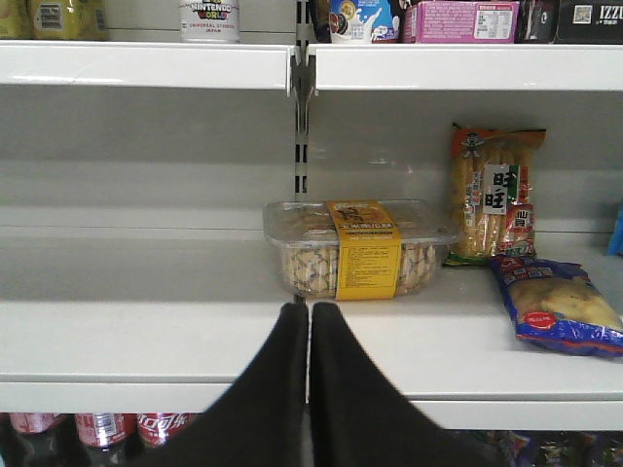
- farther one between the point at column 551, row 379 and the point at column 552, row 443: the point at column 552, row 443
- Euclidean distance the point at column 552, row 443 to the point at column 290, row 23: 644 mm
- further back: the point at column 108, row 366 or the point at column 290, row 23: the point at column 290, row 23
